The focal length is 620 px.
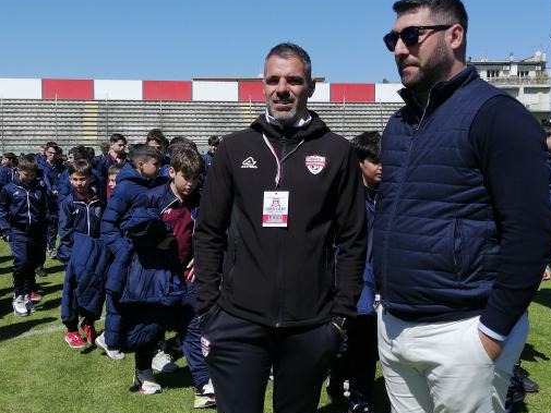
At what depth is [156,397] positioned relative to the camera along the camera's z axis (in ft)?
15.9

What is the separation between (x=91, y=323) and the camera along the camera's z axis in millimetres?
6048

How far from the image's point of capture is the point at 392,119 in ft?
8.24

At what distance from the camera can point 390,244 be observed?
2270mm

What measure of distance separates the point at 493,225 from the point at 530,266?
0.61 ft

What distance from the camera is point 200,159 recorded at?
14.3 feet

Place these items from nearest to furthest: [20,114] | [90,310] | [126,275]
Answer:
[126,275] → [90,310] → [20,114]

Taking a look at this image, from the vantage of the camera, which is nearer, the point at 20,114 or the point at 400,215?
the point at 400,215

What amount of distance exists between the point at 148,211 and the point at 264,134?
2070 mm

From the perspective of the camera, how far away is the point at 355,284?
8.67 feet

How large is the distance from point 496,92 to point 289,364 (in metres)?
1.34

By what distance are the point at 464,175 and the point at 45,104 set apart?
39289mm

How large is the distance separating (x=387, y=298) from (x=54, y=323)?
18.8ft

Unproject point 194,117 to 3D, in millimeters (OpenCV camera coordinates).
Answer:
(-4959, -5485, 37994)

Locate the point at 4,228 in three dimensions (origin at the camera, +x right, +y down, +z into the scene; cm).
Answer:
(-326, 26, 741)

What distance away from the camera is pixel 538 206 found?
6.45 feet

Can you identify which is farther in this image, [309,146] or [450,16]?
[309,146]

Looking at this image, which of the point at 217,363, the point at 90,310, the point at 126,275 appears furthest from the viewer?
the point at 90,310

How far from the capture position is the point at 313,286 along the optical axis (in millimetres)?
2535

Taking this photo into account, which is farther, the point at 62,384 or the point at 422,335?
the point at 62,384

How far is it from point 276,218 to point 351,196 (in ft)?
1.18

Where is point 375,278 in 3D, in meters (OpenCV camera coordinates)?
(0.39, 0.28, 2.43)

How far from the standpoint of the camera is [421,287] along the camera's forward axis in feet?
7.09
